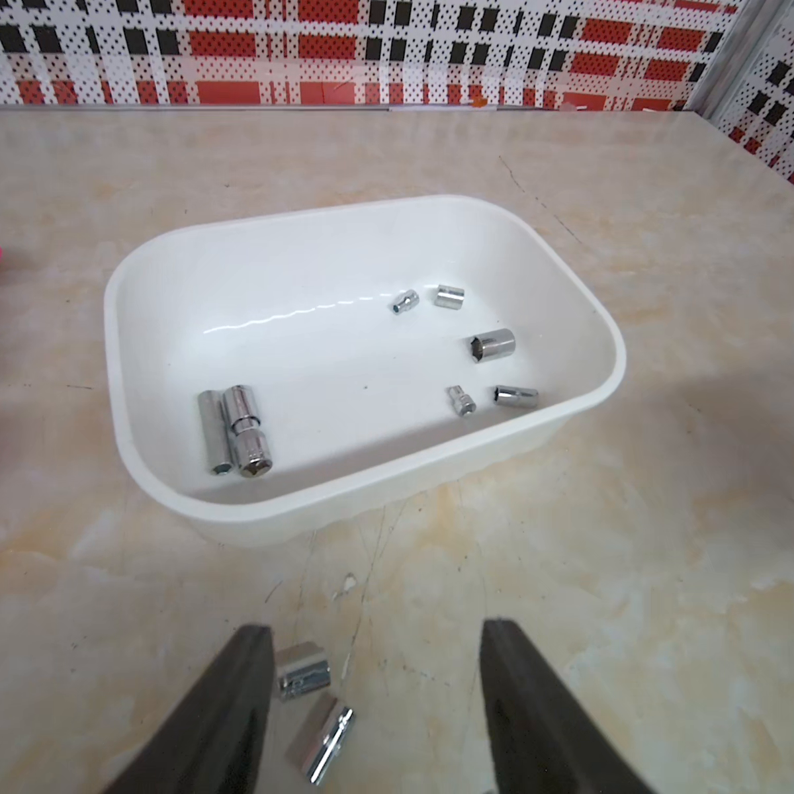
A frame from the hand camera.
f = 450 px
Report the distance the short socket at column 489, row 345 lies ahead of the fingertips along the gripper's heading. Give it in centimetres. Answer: It's 21.0 centimetres.
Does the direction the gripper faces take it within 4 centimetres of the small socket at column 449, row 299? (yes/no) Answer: No
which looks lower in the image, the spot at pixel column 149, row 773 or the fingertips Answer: In the image, the spot at pixel column 149, row 773 appears lower than the fingertips.
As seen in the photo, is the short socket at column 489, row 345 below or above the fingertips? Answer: In the photo, the short socket at column 489, row 345 is above the fingertips.
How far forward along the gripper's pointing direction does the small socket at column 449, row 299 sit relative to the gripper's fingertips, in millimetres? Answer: 252 millimetres more.
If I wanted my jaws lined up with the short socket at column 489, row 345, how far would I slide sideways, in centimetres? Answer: Should be 7.5 centimetres right.
